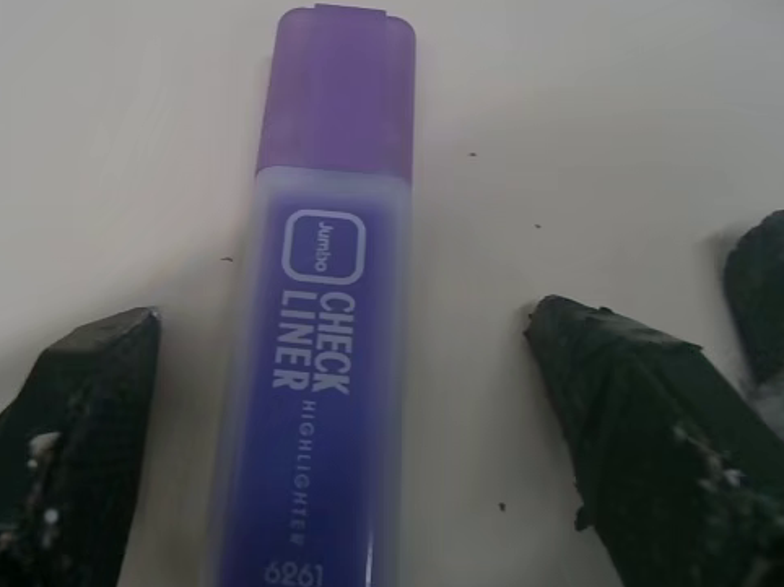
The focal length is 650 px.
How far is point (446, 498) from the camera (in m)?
0.097
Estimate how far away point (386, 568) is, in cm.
8.1
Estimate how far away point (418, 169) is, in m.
0.121
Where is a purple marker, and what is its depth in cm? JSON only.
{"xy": [303, 560], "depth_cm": 8.0}
